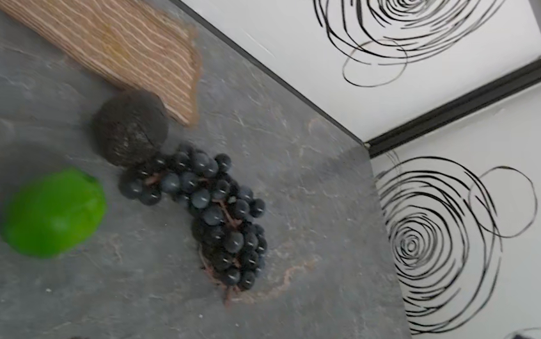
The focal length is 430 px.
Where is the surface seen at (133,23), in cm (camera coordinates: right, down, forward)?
(-14.4, -14.6, 45.3)

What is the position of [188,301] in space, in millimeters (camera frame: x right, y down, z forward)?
(-70, 106, 403)

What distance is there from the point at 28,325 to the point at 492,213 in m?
0.736

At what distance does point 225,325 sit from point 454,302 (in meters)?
0.516

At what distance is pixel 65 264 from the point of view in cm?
32.9

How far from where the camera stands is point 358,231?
725 mm

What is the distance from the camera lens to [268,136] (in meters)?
0.605

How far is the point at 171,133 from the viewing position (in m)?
0.455

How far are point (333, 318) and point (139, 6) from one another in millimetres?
427

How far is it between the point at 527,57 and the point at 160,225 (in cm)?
72.2

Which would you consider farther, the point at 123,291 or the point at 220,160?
the point at 220,160

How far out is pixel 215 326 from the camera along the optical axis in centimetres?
41.9

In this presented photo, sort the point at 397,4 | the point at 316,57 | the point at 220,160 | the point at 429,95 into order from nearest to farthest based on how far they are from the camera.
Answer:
the point at 220,160, the point at 397,4, the point at 316,57, the point at 429,95

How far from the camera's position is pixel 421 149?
2.945 ft

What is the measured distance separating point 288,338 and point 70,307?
0.249 metres

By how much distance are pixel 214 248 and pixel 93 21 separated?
23.1 centimetres

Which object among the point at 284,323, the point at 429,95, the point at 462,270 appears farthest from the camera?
the point at 429,95

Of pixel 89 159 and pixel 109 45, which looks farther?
pixel 109 45

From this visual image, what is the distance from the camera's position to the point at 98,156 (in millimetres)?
378

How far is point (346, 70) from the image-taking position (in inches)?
29.47

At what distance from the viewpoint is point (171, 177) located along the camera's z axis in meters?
0.393

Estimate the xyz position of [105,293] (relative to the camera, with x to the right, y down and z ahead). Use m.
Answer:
(-0.122, 0.084, 0.346)

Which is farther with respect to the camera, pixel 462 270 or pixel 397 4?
pixel 462 270
